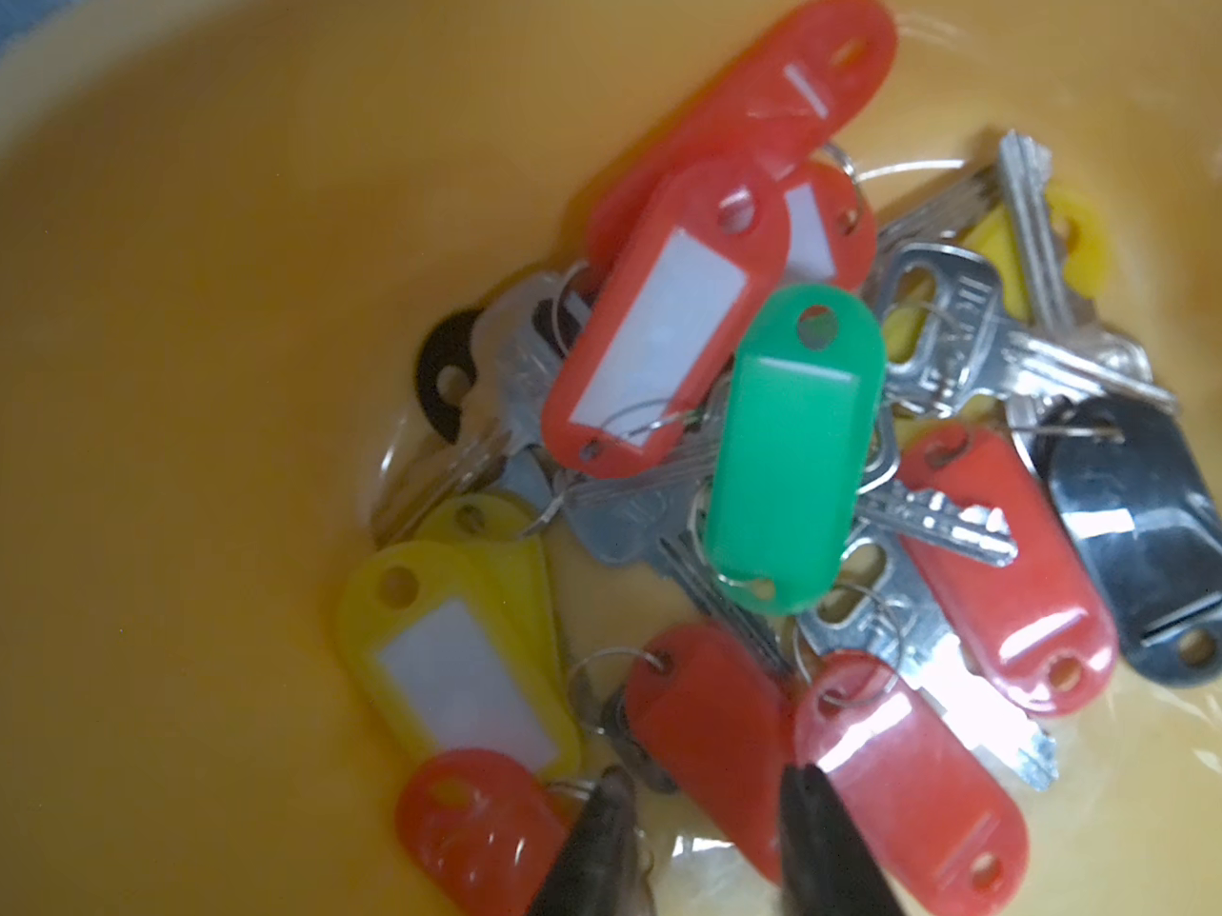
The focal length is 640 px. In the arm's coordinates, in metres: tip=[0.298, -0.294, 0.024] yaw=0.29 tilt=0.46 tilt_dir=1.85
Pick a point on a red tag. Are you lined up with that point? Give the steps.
Red tag: pixel (705, 715)
Going straight down, the gripper lands at: (708, 768)
Offset right in the image ≈ -0.001 m
Offset up in the image ≈ 0.008 m
Image right, in the arm's axes = (cos(yaw), sin(yaw)) = (cos(0.29), sin(0.29)) = (0.958, 0.286)
Image up, in the arm's axes = (-sin(yaw), cos(yaw)) = (-0.286, 0.958)
Move = offset right × image right + offset up × image up = -0.001 × (0.958, 0.286) + 0.008 × (-0.286, 0.958) = (-0.003, 0.007) m
New position = tip + move = (0.298, -0.294) + (-0.003, 0.007) = (0.295, -0.287) m
Distance to move = √((-0.003)² + 0.007²) = 0.008 m
Lined up (within 0.02 m)? 0.008 < 0.02, so yes
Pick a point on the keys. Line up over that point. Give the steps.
Keys: pixel (947, 328)
Going straight down, the gripper lands at: (708, 768)
Offset right in the image ≈ 0.037 m
Offset up in the image ≈ 0.065 m
Image right, in the arm's axes = (cos(yaw), sin(yaw)) = (cos(0.29), sin(0.29)) = (0.958, 0.286)
Image up, in the arm's axes = (-sin(yaw), cos(yaw)) = (-0.286, 0.958)
Move = offset right × image right + offset up × image up = 0.037 × (0.958, 0.286) + 0.065 × (-0.286, 0.958) = (0.017, 0.073) m
New position = tip + move = (0.298, -0.294) + (0.017, 0.073) = (0.315, -0.221) m
Distance to move = √(0.017² + 0.073²) = 0.075 m
Lined up already (within 0.02 m)? 0.075 ≥ 0.02, so no
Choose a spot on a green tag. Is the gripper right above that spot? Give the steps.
Green tag: pixel (789, 446)
Going straight down, the gripper lands at: (708, 768)
Offset right in the image ≈ 0.012 m
Offset up in the image ≈ 0.048 m
Image right, in the arm's axes = (cos(yaw), sin(yaw)) = (cos(0.29), sin(0.29)) = (0.958, 0.286)
Image up, in the arm's axes = (-sin(yaw), cos(yaw)) = (-0.286, 0.958)
Move = offset right × image right + offset up × image up = 0.012 × (0.958, 0.286) + 0.048 × (-0.286, 0.958) = (-0.002, 0.049) m
New position = tip + move = (0.298, -0.294) + (-0.002, 0.049) = (0.296, -0.245) m
Distance to move = √((-0.002)² + 0.049²) = 0.049 m
Lined up (within 0.02 m)? 0.049 ≥ 0.02, so no
